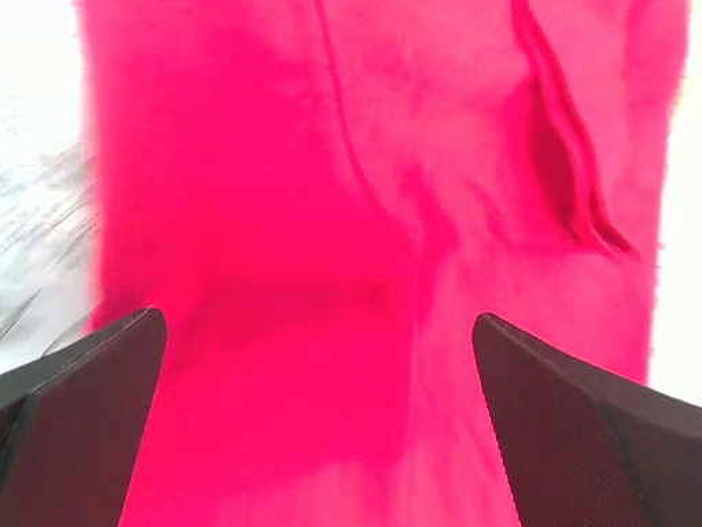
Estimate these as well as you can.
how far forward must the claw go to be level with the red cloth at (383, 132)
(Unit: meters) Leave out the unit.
0.073
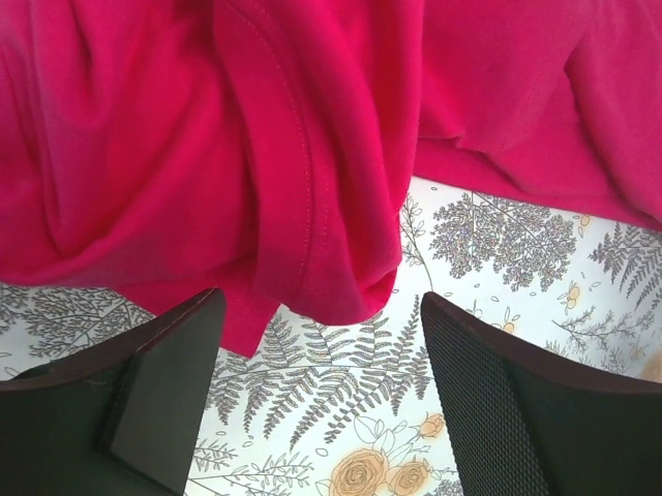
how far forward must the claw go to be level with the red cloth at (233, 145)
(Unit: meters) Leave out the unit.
0.045
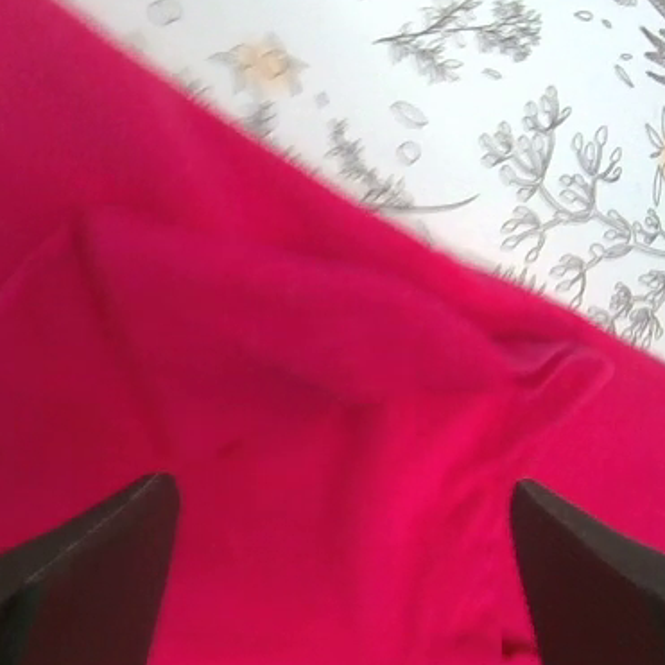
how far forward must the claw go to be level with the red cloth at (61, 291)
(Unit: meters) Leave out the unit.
0.061
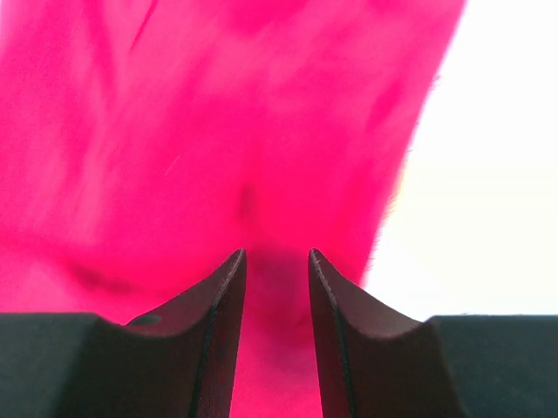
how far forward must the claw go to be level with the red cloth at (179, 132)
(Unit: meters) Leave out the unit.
0.081
